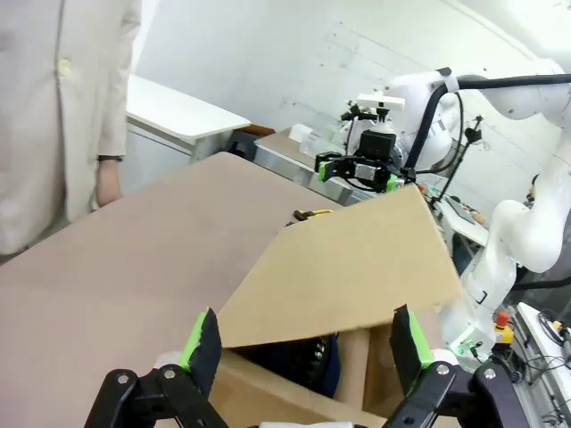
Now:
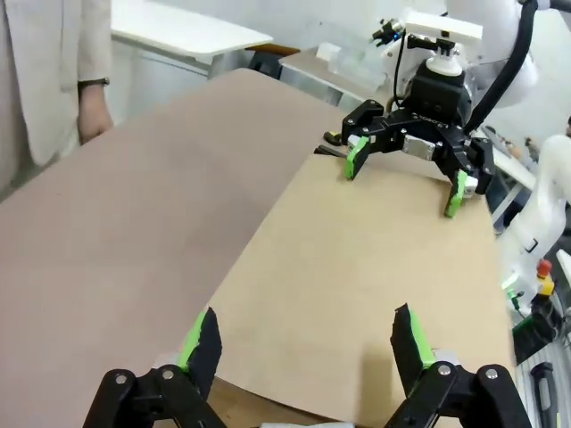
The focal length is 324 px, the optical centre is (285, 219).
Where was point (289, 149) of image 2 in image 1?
[264, 223]
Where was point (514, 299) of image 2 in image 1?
[472, 348]
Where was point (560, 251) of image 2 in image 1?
[521, 304]
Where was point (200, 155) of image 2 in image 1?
[191, 225]
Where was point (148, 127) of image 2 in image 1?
[148, 199]
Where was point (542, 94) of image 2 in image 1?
[506, 160]
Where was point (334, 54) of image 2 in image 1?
[305, 136]
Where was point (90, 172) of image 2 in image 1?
[103, 231]
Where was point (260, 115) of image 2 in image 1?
[240, 194]
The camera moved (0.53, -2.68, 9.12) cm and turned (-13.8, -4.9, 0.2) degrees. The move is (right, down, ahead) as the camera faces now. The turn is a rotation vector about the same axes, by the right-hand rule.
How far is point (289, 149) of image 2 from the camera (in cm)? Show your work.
Same point in image 1: (264, 223)
Lens distortion: small
With the camera's turn undone = (264, 223) rotated by (13.8, 4.9, -0.2) degrees = (292, 144)
Parallax in y = 144 − 149 = -5 px, too small to triangulate
Depth ≈ 49.8 cm
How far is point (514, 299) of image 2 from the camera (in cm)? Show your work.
Same point in image 1: (472, 348)
Lens distortion: too large to triangulate
Depth ≈ 58.8 cm
